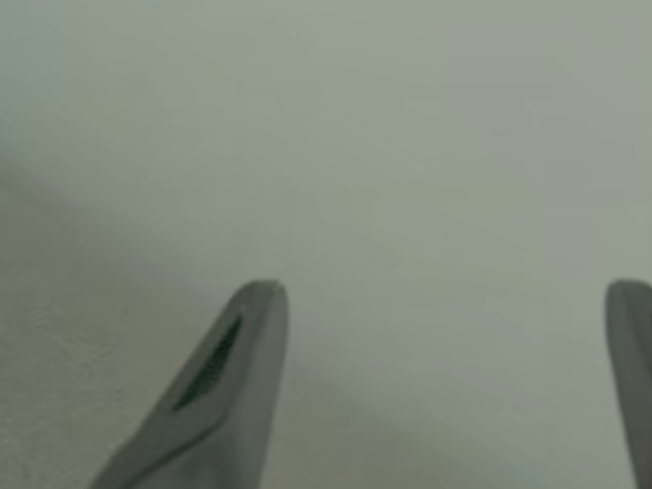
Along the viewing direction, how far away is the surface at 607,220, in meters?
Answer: 0.48 meters.
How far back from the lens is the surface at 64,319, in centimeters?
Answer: 49 centimeters.
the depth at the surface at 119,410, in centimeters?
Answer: 44 centimeters.
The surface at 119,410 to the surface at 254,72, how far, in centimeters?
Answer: 26 centimeters.
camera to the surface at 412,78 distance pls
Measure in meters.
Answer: 0.53 meters.
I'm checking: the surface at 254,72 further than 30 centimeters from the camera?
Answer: Yep.
